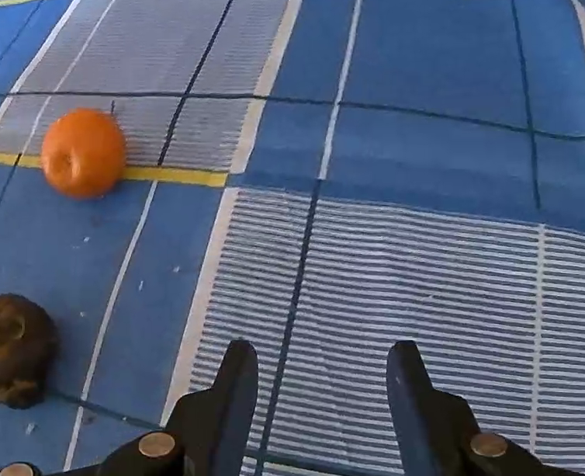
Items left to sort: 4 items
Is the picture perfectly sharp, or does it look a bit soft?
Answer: It looks a bit soft, though the main shapes and lines are still easy to make out.
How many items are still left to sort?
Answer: 4 items
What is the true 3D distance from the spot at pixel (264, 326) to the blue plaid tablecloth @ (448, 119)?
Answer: Best guess: 12.4 centimeters.
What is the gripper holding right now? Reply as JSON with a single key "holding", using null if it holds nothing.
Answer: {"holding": null}
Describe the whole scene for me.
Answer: A blue cloth patterned with white, dark and yellow lines fills the view. A round orange object sits on it toward the upper left, and a dark brown rounded object is partly cut off at the left edge. Two black gripper fingers reach in from the bottom.
